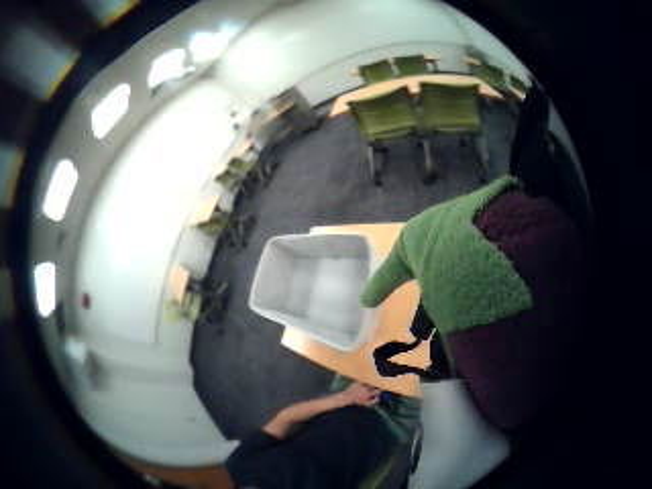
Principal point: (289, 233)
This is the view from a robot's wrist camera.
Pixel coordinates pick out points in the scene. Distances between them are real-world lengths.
[INFO] direct distance the spot at pixel (x=345, y=192)–the spot at pixel (x=426, y=200): 81.9 cm
[INFO] relative depth the spot at pixel (x=394, y=221) wrt the spot at pixel (x=280, y=263): 59.0 cm
[INFO] straight-line distance the spot at pixel (x=272, y=304) to the spot at pixel (x=282, y=261): 15.8 cm
[INFO] the spot at pixel (x=345, y=192) depth (from camera): 162.5 cm
[INFO] the spot at pixel (x=272, y=304) camera distance: 52.2 cm
[INFO] farther from viewpoint the spot at pixel (x=282, y=261) vs the spot at pixel (x=426, y=200): The spot at pixel (x=426, y=200)
[INFO] the spot at pixel (x=269, y=304) z distance from camera: 51.8 cm
